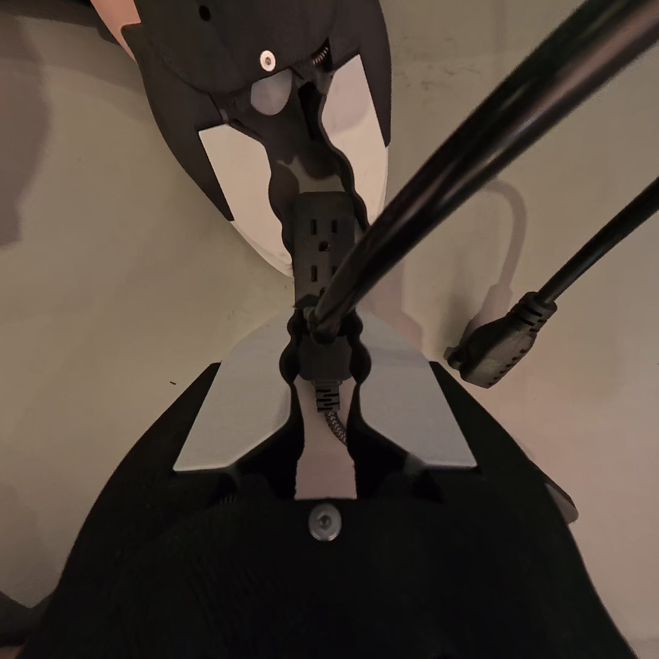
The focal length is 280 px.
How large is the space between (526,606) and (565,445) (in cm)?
22.2

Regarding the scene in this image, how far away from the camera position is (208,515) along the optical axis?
0.168ft

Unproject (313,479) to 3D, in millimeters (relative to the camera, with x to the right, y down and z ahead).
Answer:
(-12, 110, 203)

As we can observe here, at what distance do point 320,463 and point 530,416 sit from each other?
15.7 cm

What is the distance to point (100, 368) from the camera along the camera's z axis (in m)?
0.198

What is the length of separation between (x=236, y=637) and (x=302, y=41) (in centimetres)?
16.7

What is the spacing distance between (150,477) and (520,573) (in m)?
0.072

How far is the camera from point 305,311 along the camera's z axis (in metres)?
0.134

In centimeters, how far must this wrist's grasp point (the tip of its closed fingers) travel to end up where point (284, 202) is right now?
10.0

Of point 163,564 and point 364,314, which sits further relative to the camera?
point 364,314

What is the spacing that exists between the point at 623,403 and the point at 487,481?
9.02 inches

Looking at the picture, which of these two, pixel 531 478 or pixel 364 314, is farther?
pixel 364 314

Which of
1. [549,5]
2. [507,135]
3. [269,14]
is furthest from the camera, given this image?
[549,5]

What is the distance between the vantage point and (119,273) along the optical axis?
194 millimetres

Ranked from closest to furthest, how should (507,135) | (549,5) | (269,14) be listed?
(507,135)
(269,14)
(549,5)

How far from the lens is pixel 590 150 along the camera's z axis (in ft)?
0.630

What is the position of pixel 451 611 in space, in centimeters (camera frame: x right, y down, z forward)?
(1.8, 4.1, 4.0)

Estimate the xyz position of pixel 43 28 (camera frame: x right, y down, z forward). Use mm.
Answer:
(-192, -202, 186)

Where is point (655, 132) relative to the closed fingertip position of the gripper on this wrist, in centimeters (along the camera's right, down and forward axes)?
(22.7, -13.0, 4.6)

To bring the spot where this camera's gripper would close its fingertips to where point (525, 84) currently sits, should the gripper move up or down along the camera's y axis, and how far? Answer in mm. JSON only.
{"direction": "up", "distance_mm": 29}

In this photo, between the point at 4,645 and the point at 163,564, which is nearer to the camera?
the point at 163,564

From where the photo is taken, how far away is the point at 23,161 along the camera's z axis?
19.0 centimetres

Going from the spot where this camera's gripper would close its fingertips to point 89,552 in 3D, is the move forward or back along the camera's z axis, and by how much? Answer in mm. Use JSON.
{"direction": "back", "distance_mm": 96}

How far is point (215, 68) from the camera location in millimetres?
104

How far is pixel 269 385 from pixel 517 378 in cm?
19.3

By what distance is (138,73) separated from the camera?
188 mm

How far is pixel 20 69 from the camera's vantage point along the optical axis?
0.614 ft
